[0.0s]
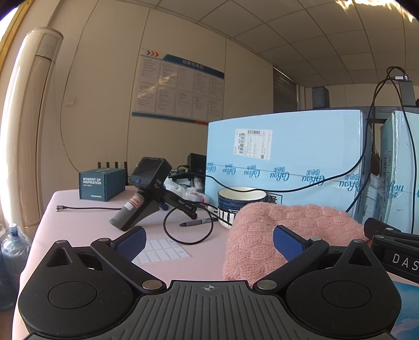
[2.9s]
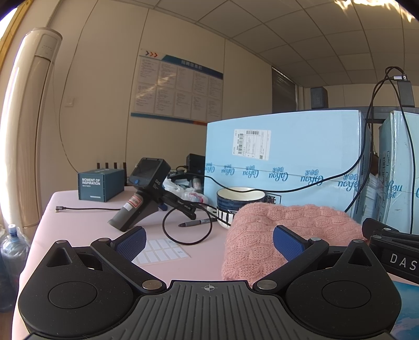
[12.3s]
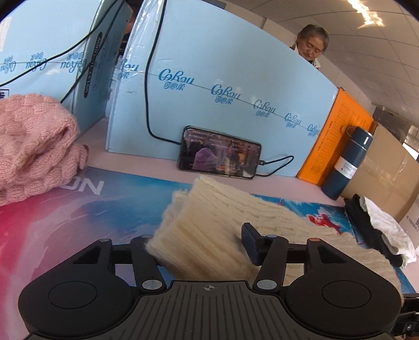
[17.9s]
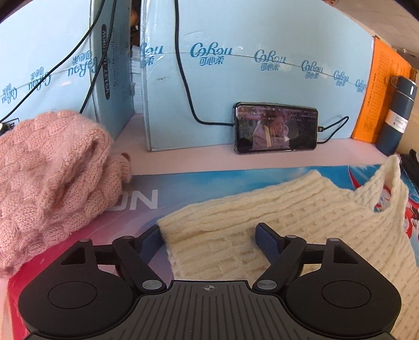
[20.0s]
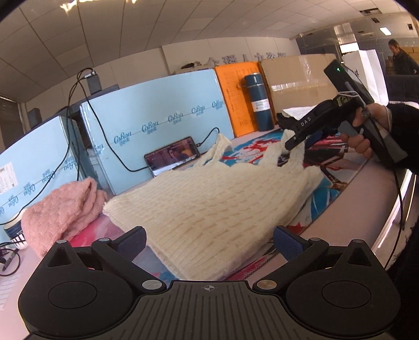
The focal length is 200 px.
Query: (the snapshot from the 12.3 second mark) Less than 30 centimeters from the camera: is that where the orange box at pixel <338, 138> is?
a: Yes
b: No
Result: b
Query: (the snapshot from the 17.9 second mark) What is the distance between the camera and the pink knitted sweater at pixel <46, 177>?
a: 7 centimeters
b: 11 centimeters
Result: b
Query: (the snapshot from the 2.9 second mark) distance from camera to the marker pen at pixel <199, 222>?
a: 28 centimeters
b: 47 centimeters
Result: b
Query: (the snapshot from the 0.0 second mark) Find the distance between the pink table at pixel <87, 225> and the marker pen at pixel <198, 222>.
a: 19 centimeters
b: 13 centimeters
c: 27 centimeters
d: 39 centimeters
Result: c
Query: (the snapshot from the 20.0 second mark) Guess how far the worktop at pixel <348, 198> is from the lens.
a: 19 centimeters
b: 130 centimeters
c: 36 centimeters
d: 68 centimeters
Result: a
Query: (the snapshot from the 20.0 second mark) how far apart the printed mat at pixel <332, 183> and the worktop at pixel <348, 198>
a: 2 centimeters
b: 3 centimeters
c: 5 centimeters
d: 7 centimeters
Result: c
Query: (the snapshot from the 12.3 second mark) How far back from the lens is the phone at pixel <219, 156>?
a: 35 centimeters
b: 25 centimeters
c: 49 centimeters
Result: a
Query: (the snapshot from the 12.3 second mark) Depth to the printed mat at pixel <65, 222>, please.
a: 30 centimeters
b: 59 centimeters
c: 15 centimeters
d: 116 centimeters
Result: c
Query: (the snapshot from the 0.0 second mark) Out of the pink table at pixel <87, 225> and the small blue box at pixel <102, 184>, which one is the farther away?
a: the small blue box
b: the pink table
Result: a
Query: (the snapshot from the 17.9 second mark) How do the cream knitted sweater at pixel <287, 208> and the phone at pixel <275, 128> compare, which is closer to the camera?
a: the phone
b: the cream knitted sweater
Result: b
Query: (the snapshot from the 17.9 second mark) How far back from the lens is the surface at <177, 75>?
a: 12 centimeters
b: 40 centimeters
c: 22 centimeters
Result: c
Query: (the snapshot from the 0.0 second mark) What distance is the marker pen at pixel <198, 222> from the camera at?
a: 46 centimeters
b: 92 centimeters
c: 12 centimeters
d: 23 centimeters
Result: a
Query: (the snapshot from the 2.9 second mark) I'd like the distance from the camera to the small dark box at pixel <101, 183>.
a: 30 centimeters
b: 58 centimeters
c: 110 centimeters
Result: b
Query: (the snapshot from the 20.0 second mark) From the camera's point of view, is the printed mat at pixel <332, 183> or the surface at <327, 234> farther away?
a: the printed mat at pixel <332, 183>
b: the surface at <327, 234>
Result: a
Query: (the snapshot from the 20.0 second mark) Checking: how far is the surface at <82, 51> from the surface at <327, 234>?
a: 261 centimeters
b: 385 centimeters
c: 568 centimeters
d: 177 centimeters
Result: b
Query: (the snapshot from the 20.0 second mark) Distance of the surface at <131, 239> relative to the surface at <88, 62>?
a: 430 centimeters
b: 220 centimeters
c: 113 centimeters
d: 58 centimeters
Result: a
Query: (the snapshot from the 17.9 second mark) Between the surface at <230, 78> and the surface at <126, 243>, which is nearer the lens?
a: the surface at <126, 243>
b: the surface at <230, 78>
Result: a
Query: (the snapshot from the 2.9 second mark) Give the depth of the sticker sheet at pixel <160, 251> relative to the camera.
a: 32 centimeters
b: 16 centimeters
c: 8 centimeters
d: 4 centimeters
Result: a
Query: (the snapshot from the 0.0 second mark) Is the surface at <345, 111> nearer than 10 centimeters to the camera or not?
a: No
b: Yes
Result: a
